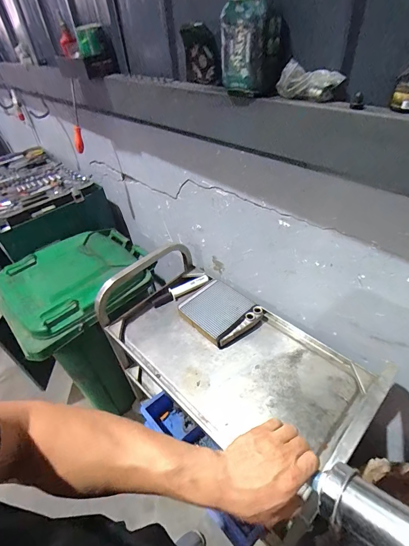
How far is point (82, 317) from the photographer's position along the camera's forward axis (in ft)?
3.338

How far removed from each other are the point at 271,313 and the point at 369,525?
2.374ft

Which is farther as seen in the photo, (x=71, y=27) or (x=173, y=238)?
(x=173, y=238)

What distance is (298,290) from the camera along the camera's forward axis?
0.903 m

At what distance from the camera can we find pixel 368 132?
0.497 m

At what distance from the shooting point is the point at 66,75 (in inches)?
41.98

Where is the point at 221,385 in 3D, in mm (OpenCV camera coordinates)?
(48, 313, 844)

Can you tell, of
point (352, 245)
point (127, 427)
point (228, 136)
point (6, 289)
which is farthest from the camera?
point (6, 289)

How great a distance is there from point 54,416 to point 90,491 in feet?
0.292

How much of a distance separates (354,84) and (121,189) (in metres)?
1.120

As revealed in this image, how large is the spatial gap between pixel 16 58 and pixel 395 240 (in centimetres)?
173.4

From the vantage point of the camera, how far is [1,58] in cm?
153.4

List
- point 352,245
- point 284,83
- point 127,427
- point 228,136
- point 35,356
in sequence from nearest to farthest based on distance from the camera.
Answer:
point 127,427 → point 284,83 → point 352,245 → point 228,136 → point 35,356

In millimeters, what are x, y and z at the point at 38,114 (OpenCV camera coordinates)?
(-833, -795, 1520)

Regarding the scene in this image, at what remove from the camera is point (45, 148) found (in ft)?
6.167

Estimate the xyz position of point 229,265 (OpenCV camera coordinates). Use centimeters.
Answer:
(9.1, -2.7, 109.0)

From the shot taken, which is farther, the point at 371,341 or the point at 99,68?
the point at 99,68

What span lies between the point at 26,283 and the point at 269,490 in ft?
3.907

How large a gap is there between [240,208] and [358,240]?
13.63 inches

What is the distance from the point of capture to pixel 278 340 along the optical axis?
92.9cm

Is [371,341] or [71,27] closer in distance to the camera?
[371,341]

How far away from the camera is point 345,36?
19.07 inches

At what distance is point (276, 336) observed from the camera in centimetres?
94.4
